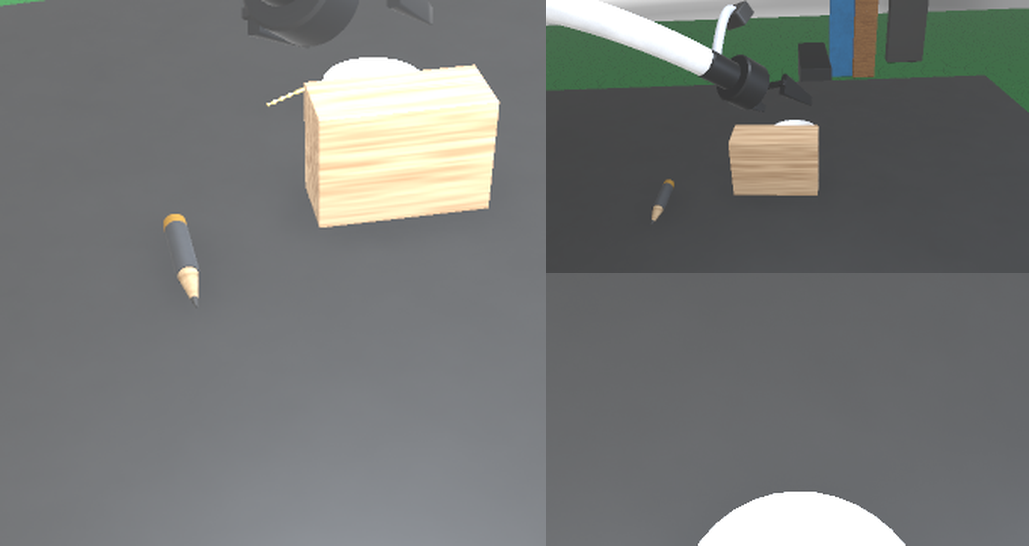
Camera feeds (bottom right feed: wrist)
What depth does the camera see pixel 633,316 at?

24.9 centimeters

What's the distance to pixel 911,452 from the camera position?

25.4 centimeters

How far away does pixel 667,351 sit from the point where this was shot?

24.6 centimeters

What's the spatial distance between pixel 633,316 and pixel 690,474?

6.6 centimeters

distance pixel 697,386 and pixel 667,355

1.6 centimeters

